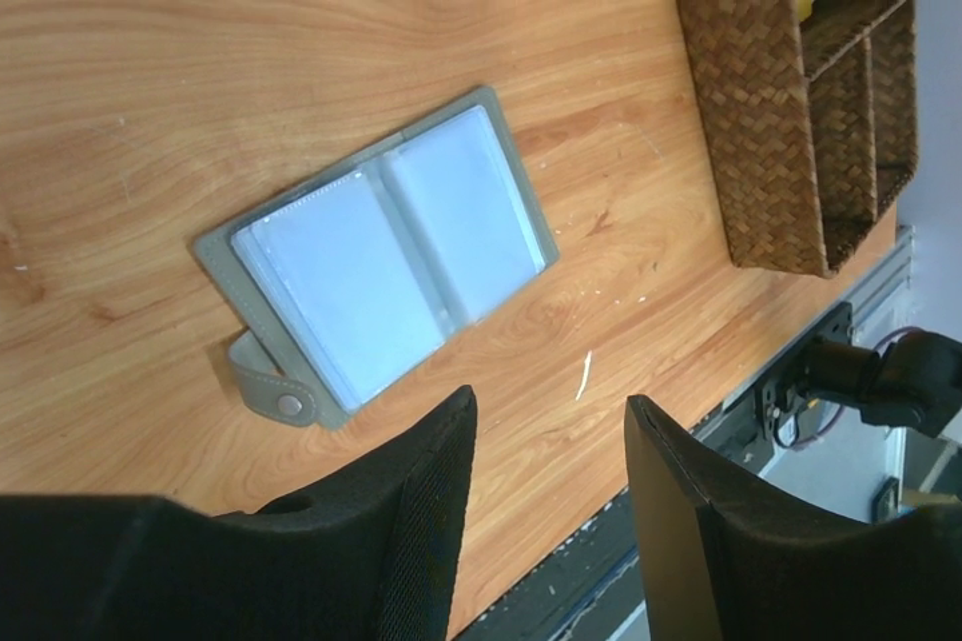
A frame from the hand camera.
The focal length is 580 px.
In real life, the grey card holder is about 7 inches long.
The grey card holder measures 4 inches across.
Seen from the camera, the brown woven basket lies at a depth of 14 inches.
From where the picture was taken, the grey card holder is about 10 inches away.
